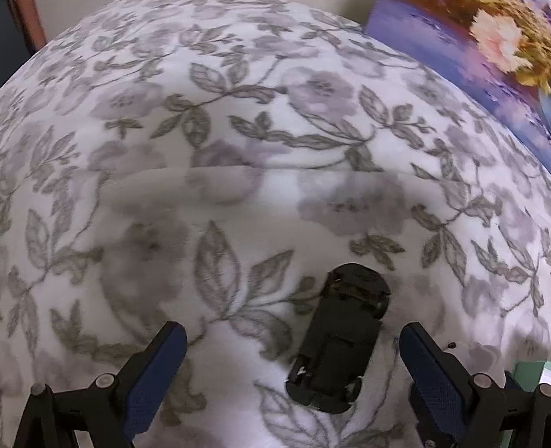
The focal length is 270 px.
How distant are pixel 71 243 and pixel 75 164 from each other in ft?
0.218

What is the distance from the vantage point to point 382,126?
0.196m

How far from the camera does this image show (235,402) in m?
0.116

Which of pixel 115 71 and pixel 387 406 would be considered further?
pixel 115 71

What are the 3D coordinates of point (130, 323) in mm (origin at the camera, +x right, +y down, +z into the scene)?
(-82, 53, 126)

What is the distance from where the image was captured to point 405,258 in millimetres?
154

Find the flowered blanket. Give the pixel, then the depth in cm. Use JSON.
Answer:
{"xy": [206, 145], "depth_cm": 17.4}

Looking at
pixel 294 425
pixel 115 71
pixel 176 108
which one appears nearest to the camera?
pixel 294 425

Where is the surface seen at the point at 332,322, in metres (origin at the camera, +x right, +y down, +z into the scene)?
(0.026, 0.045, 0.116)

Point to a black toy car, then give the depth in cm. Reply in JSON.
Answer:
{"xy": [340, 339], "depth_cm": 11.2}

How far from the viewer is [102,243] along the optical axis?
14.2cm

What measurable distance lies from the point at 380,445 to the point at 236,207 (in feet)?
0.550

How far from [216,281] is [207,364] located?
0.045 m

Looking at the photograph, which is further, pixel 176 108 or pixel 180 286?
pixel 176 108

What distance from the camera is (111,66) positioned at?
0.702 feet

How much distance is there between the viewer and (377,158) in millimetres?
182

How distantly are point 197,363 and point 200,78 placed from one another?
216mm

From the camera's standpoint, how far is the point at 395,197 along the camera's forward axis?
6.55 inches

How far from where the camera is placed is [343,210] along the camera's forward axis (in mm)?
163
